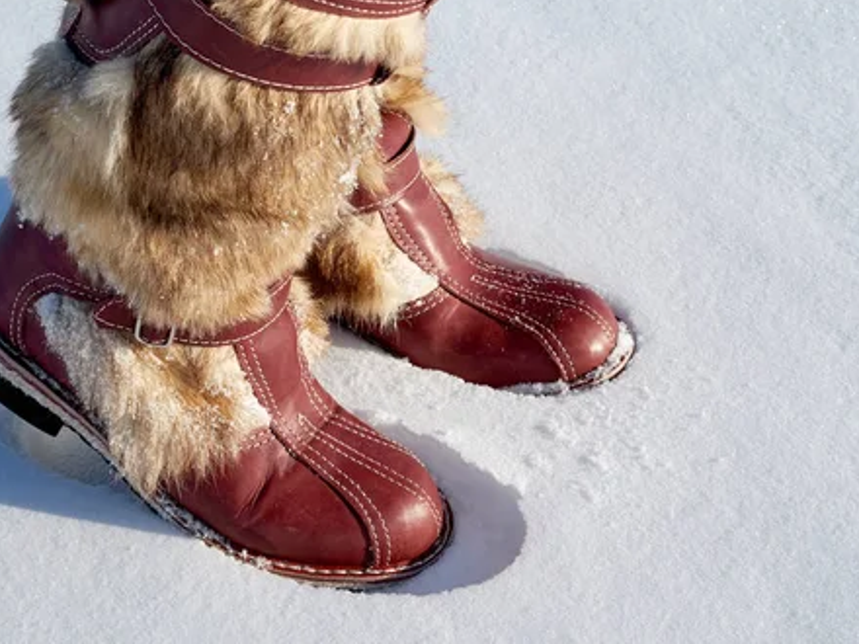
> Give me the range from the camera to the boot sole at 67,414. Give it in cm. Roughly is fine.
98 centimeters
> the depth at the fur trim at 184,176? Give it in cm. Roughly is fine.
87 centimeters
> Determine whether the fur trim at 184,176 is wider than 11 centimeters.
yep
